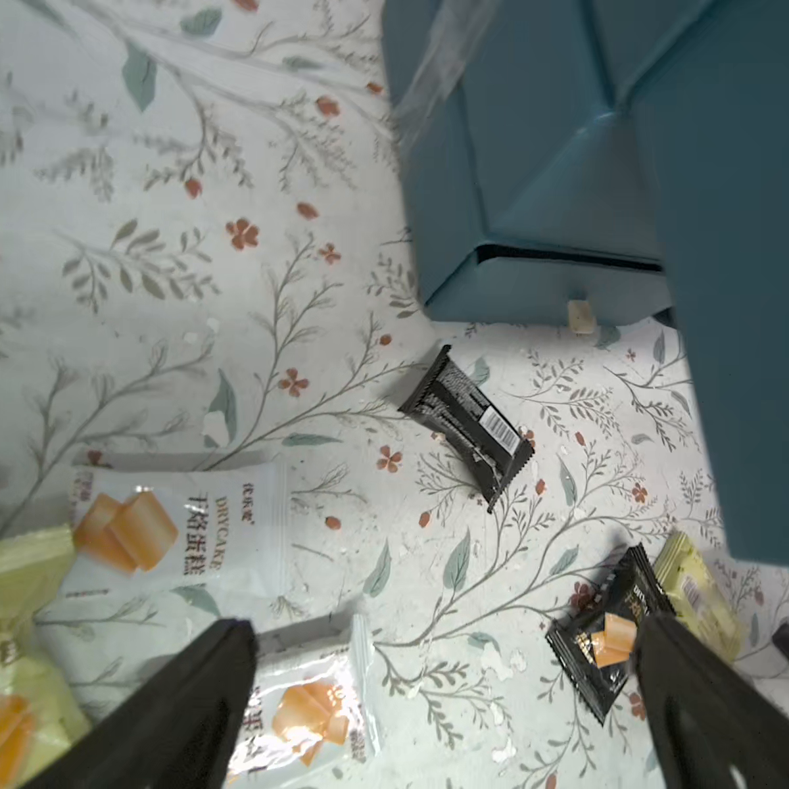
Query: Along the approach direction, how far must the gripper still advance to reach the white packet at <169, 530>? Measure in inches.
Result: The white packet at <169, 530> is 2.7 inches ahead.
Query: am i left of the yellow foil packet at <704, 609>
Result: Yes.
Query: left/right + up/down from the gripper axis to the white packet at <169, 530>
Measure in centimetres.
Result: In the end effector's frame, pointing the fingers straight at the white packet at <169, 530> calls for a shift of 11.2 centimetres to the left and 3.6 centimetres down.
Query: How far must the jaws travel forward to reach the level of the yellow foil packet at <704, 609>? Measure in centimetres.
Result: Roughly 14.1 centimetres ahead of the tips.
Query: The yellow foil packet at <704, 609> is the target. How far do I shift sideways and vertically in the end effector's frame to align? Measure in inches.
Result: Move the gripper 6.6 inches to the right and 6.7 inches down.
